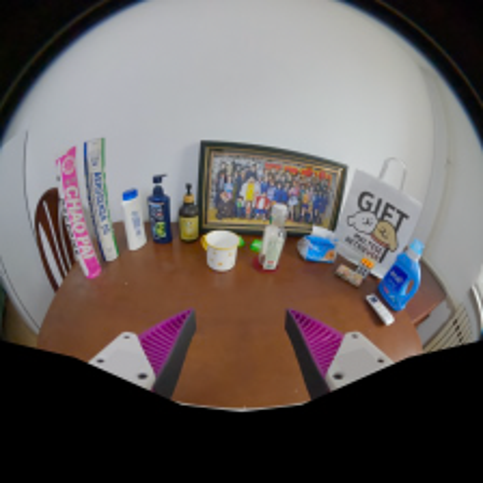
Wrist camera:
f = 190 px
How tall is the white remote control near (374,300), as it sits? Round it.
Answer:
roughly 2 centimeters
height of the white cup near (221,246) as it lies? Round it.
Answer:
roughly 9 centimeters
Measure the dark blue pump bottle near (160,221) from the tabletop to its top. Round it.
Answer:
roughly 18 centimeters
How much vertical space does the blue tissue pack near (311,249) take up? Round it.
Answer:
roughly 8 centimeters
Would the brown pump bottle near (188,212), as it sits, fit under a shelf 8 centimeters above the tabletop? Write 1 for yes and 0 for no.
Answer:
0
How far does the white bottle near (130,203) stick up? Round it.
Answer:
roughly 19 centimeters
